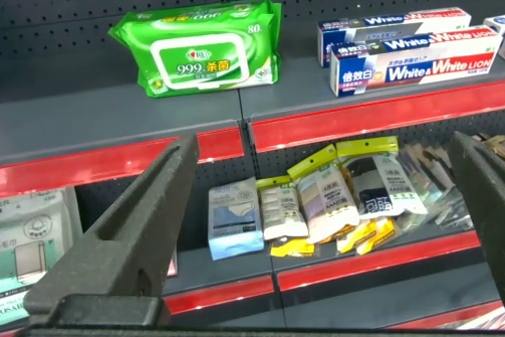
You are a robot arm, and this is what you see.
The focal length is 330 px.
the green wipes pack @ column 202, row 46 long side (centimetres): 18.5
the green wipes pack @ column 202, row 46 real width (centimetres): 10.8
